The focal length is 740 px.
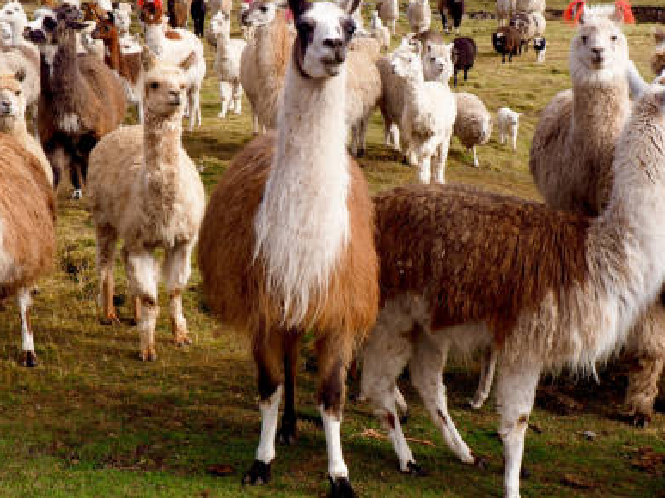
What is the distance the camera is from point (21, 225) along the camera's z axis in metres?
4.58

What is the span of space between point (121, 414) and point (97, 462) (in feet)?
1.88

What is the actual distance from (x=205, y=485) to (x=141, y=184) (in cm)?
227

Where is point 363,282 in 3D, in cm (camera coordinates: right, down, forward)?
(15, 16, 363)

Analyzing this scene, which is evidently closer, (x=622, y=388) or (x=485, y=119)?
(x=622, y=388)

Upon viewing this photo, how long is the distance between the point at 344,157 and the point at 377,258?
620mm

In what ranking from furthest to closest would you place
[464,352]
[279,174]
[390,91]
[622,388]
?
[390,91] → [622,388] → [464,352] → [279,174]

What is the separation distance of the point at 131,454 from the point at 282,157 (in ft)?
5.98

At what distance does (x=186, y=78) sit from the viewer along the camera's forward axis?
5.21 m

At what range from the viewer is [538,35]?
68.5 feet

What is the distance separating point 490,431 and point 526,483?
2.11 ft

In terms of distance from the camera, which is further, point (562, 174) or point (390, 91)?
point (390, 91)

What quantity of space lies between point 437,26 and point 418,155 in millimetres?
18903

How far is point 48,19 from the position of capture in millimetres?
8266

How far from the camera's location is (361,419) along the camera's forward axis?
461 cm

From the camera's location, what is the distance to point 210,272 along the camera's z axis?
13.1 feet

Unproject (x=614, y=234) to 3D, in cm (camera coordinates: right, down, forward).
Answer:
(137, -8, 377)

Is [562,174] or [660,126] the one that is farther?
[562,174]

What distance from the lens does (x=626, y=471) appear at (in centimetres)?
422

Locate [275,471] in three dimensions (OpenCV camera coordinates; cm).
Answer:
(-29, 113, 387)

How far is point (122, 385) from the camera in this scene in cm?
482

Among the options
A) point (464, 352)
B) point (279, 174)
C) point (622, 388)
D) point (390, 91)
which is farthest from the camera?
point (390, 91)

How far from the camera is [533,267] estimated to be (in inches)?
149
